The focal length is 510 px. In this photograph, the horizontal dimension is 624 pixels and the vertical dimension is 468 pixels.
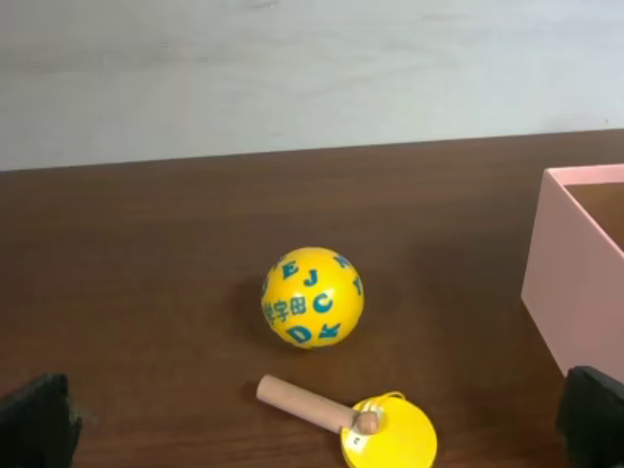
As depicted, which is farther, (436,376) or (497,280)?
(497,280)

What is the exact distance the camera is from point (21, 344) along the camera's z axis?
361mm

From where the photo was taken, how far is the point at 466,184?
519mm

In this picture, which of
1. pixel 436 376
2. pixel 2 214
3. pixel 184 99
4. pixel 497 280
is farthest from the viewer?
pixel 184 99

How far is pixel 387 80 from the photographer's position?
0.577 m

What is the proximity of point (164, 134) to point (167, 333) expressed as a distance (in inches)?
12.39

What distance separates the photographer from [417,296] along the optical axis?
1.243 feet

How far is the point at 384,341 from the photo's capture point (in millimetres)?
342

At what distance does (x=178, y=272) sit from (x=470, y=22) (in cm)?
40.6

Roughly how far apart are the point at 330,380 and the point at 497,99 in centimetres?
42.6

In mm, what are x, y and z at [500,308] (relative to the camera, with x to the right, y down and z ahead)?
(134, 53, 362)

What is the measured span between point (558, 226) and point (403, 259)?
0.457ft

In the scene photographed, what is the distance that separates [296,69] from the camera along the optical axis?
568 mm

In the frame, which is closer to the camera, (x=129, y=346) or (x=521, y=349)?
(x=521, y=349)

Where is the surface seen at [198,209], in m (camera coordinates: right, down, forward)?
(-0.112, -0.024, 0.509)

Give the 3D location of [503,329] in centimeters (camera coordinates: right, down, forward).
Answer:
(13.0, 6.4, 34.5)

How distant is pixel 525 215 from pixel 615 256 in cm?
22.2

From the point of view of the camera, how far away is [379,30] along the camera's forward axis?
547mm

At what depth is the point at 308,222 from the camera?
18.70 inches

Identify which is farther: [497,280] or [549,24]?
[549,24]

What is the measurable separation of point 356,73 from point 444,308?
0.317 meters

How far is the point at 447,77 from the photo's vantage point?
57.7 centimetres

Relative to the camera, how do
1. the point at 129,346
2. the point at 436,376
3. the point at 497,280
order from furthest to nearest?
1. the point at 497,280
2. the point at 129,346
3. the point at 436,376
